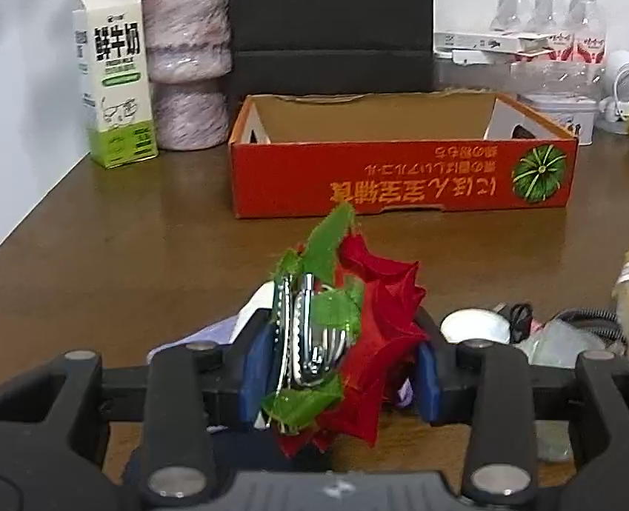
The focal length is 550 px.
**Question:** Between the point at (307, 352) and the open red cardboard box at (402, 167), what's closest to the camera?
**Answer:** Comparing the point at (307, 352) and the open red cardboard box at (402, 167), the smaller distance from the camera belongs to the point at (307, 352).

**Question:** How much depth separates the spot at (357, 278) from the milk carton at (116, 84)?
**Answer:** Along the optical axis, the milk carton at (116, 84) is offset behind the spot at (357, 278) by 0.477 m.

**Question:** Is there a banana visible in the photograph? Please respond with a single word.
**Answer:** No

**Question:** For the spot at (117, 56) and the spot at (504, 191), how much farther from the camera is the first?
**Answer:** The spot at (117, 56) is more remote from the camera than the spot at (504, 191) by 0.102 m.

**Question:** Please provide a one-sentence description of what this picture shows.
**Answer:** A black gripper with blue pads holds an artificial red flower with green leaves and a shiny metallic object above a cluttered brown table, with an open red box and a carton in the background.

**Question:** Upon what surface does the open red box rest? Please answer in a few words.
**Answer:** On the brown table

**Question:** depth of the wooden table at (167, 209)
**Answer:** The estimated depth of the wooden table at (167, 209) from the camera is 0.529 m.

